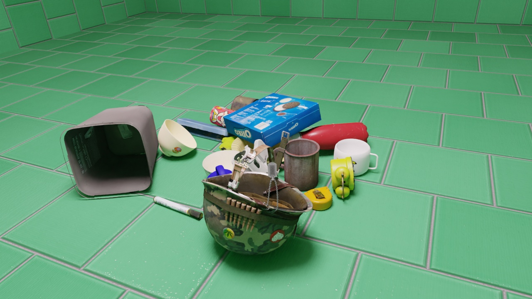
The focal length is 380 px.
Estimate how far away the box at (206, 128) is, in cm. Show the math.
Edge pixels: (176, 121), (229, 134)
Real size across the view ≈ 17.8 cm
Apparent size = sqrt((229 - 176)^2 + (134 - 121)^2) = 55 px
Depth = focal length * real size / apparent size = 380 * 17.8 / 55 = 123.0 cm
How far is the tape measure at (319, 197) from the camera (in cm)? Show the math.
Edge pixels: (315, 188), (326, 209)
Real size across the view ≈ 5.7 cm
Apparent size = sqrt((326 - 315)^2 + (209 - 188)^2) = 24 px
Depth = focal length * real size / apparent size = 380 * 5.7 / 24 = 90.2 cm
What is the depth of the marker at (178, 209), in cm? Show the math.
Edge pixels: (153, 197), (202, 217)
Real size across the view ≈ 12.4 cm
Apparent size = sqrt((202 - 153)^2 + (217 - 197)^2) = 53 px
Depth = focal length * real size / apparent size = 380 * 12.4 / 53 = 88.9 cm
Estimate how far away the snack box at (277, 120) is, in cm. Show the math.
Edge pixels: (236, 136), (311, 101)
Real size across the view ≈ 24.0 cm
Apparent size = sqrt((311 - 236)^2 + (136 - 101)^2) = 83 px
Depth = focal length * real size / apparent size = 380 * 24.0 / 83 = 109.9 cm
